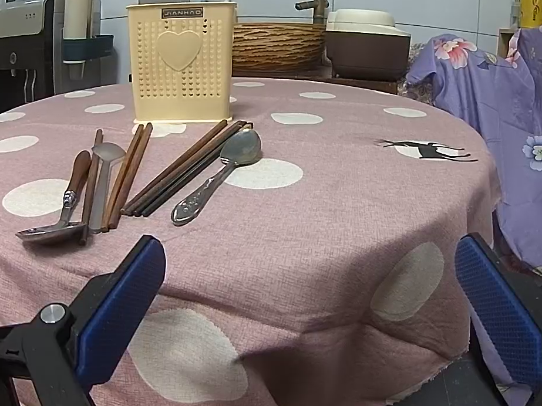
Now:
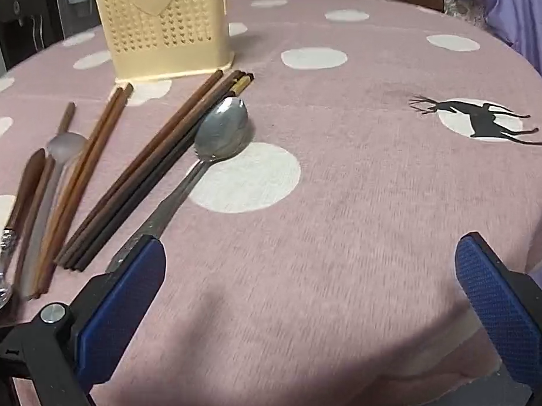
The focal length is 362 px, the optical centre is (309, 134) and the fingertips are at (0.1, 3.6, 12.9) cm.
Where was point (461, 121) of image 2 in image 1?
[412, 150]
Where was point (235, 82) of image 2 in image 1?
[240, 126]
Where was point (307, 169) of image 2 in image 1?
[307, 171]
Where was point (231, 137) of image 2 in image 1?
[250, 152]
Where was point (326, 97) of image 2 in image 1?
[311, 138]
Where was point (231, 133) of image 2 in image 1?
[249, 149]
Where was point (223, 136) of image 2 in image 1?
[245, 150]
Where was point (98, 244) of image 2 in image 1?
[157, 203]
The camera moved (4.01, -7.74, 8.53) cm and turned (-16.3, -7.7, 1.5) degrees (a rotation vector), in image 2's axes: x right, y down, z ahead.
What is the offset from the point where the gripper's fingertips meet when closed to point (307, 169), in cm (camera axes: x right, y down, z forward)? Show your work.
Match in image 1: (307, 171)
Lens distortion: small
With the camera's turn undone = (307, 171) rotated by (16.3, 7.7, -1.5) degrees = (356, 66)
Disparity in y = 66 - 169 = -103 px
Pixels from centre = 66 - 134 = -68 px
Depth = (focal length * move down - pixels from centre * move ahead) / disparity = (362 * (-7.74) - (-68) * 8.53) / (-103) = (-2801.88 - (-580.04)) / (-103) = -2221.84 / (-103) = 21.6 cm
Right of the camera = (x - centre x) * depth / focal length = (307 - 309) * 21.6 / 362 = -0.1 cm
Down from the camera = (y - centre y) * depth / focal length = (169 - 134) * 21.6 / 362 = 2.1 cm
From the fingertips = (right, down, depth) - fingertips = (-0.1, 2.1, 21.6) - (0.1, 3.6, 12.9) = (-0.2, -1.5, 8.7) cm
Between the fingers? no
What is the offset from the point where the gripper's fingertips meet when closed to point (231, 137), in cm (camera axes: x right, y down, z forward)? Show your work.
Match in image 1: (250, 152)
Lens distortion: small
With the camera's turn undone = (250, 152) rotated by (16.3, 7.7, -1.5) degrees = (298, 49)
Disparity in y = 49 - 137 = -88 px
Pixels from centre = 49 - 134 = -85 px
Depth = (focal length * move down - pixels from centre * move ahead) / disparity = (362 * (-7.74) - (-85) * 8.53) / (-88) = (-2801.88 - (-725.05)) / (-88) = -2076.83 / (-88) = 23.6 cm
Right of the camera = (x - centre x) * depth / focal length = (231 - 309) * 23.6 / 362 = -5.1 cm
Down from the camera = (y - centre y) * depth / focal length = (137 - 134) * 23.6 / 362 = 0.2 cm
From the fingertips = (right, down, depth) - fingertips = (-5.1, 0.2, 23.6) - (0.1, 3.6, 12.9) = (-5.2, -3.4, 10.7) cm
Between the fingers? no
